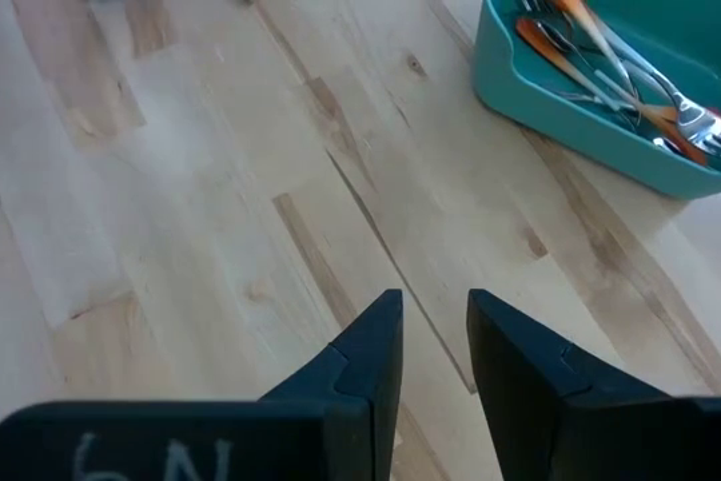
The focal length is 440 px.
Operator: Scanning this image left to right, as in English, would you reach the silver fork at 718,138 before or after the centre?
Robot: After
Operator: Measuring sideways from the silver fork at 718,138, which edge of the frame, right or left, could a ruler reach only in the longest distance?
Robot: Left
